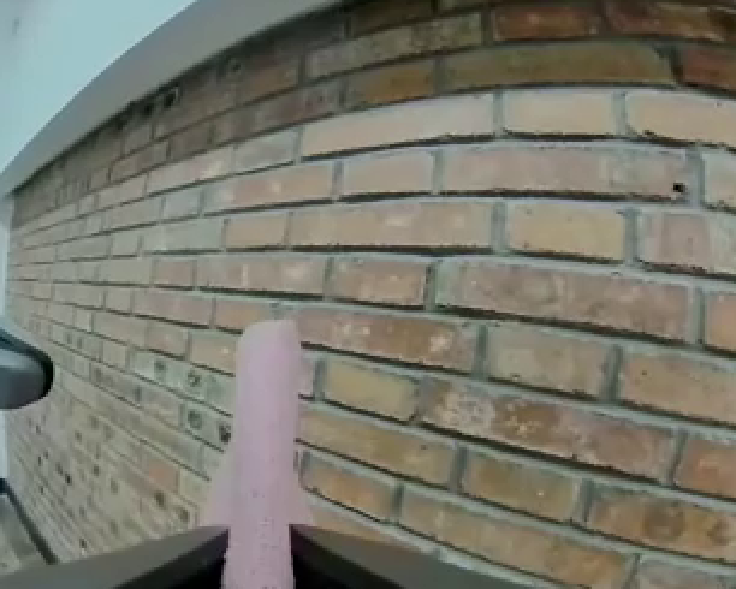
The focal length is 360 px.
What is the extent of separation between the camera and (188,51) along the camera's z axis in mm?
484

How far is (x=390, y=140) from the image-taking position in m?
0.414

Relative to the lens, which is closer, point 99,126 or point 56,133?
point 56,133

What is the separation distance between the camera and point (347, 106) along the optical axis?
17.36 inches

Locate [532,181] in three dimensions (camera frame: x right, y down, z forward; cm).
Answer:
(15.8, -10.8, 35.0)

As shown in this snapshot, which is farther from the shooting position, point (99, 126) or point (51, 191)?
point (51, 191)

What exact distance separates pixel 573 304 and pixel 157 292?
0.600 metres

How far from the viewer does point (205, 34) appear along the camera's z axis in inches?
17.71

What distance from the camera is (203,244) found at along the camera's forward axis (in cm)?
52.5

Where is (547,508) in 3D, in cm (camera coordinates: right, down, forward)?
(17.7, 18.9, 30.3)

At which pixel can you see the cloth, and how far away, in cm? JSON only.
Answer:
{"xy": [260, 491], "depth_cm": 8.6}

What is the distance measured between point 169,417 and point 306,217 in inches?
15.86

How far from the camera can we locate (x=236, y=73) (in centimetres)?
53.3

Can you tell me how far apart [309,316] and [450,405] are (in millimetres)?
190

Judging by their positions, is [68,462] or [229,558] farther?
[68,462]

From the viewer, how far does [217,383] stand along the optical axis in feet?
1.581

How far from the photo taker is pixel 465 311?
0.362 m
